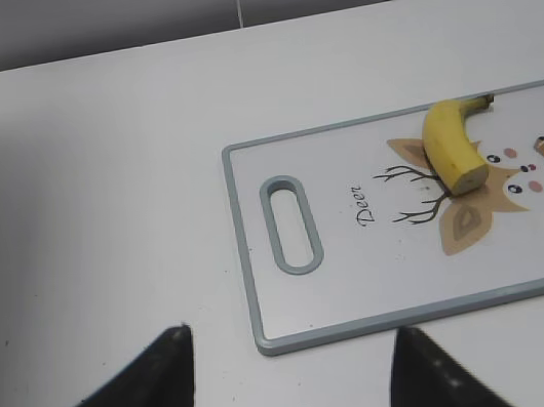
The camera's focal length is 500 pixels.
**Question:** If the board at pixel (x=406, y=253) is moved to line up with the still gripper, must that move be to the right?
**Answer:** no

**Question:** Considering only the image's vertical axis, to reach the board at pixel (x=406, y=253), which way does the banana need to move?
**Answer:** down

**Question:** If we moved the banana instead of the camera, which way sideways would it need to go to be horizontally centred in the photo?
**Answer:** left

